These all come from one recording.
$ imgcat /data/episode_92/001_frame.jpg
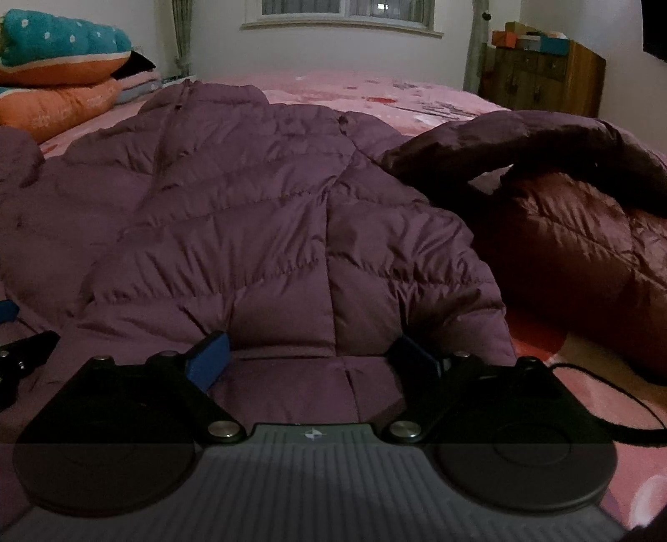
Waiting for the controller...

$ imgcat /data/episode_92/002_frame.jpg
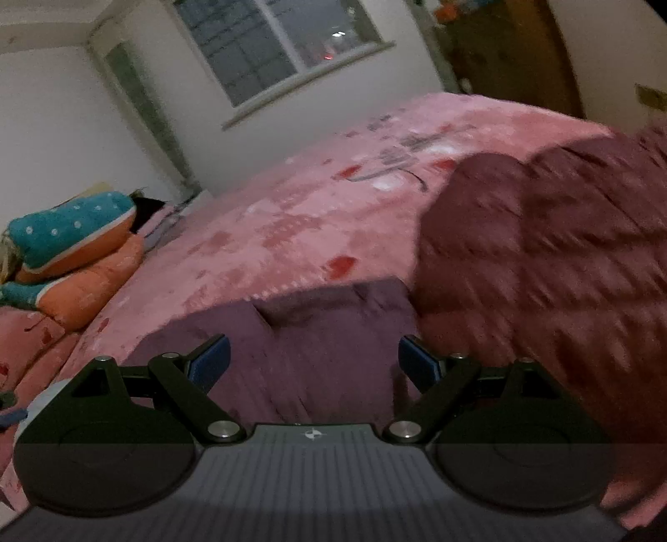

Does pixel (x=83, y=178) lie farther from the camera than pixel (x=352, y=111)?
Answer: no
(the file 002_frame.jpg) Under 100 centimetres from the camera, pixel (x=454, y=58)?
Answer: no
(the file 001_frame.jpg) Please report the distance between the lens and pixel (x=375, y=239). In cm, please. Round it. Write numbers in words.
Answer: fifteen centimetres
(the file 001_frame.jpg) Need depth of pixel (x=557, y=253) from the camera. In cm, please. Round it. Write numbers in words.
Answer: twelve centimetres
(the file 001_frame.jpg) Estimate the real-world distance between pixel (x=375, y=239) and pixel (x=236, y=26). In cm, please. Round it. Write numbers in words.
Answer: two hundred thirty-five centimetres
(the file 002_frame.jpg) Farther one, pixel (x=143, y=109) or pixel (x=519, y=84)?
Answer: pixel (x=143, y=109)
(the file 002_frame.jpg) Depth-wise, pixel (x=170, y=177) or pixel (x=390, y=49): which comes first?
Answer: pixel (x=390, y=49)
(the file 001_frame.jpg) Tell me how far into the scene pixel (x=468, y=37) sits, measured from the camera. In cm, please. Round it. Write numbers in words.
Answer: one hundred fifty-two centimetres
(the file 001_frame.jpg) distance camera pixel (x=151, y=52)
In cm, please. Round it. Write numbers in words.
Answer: one hundred fifty-four centimetres
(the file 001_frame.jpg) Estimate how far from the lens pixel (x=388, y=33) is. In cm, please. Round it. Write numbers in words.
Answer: one hundred fifty-nine centimetres
